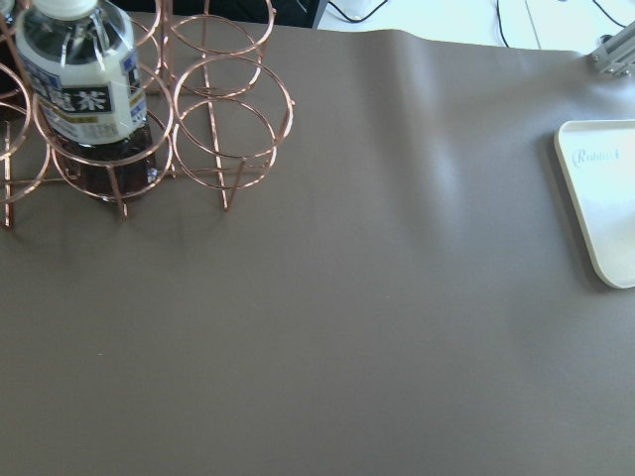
measured depth of point (574, 134): 0.61 m
measured depth of point (502, 216): 0.54 m
measured depth of point (288, 62): 0.52 m
measured depth of point (368, 390): 0.43 m
measured depth of point (530, 119): 0.61 m
measured depth of point (101, 228): 0.40 m
